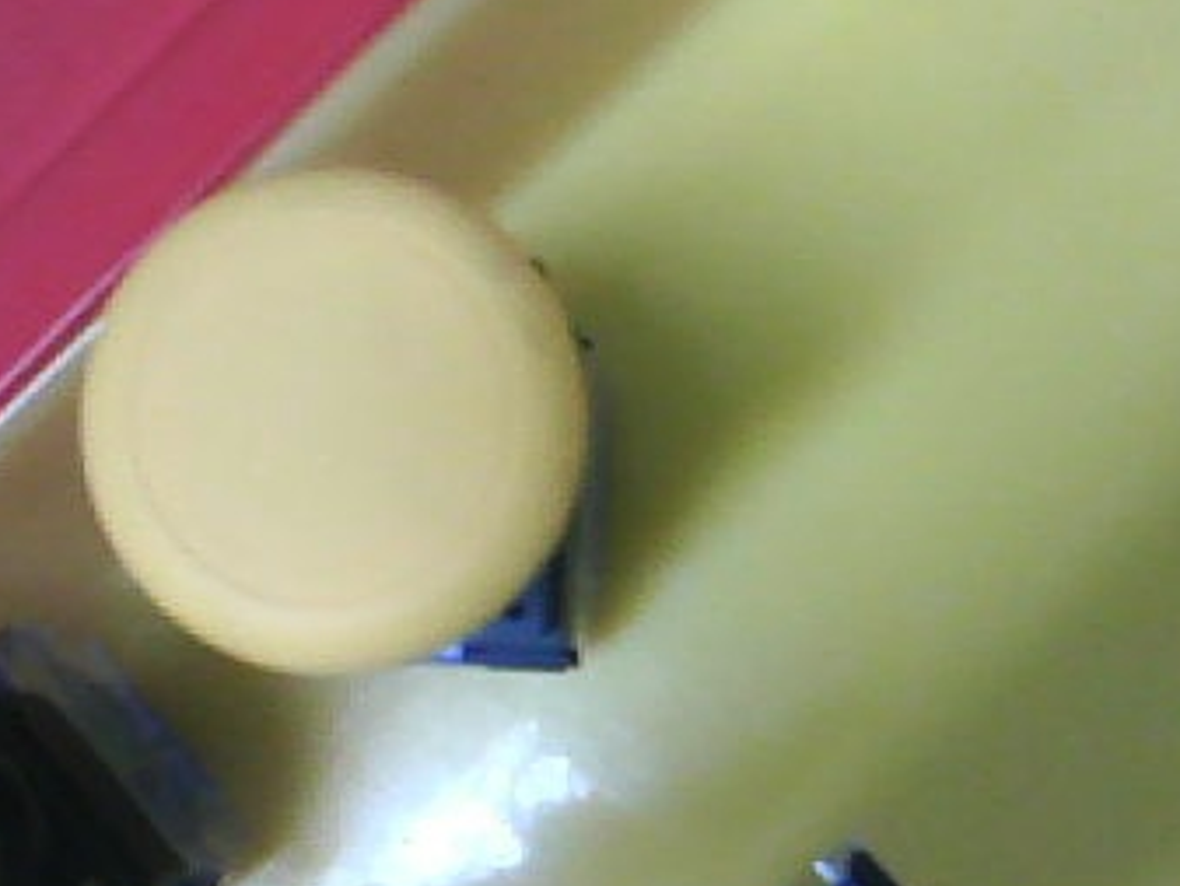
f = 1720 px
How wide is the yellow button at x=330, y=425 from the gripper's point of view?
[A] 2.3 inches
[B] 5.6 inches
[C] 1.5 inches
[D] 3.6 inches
C
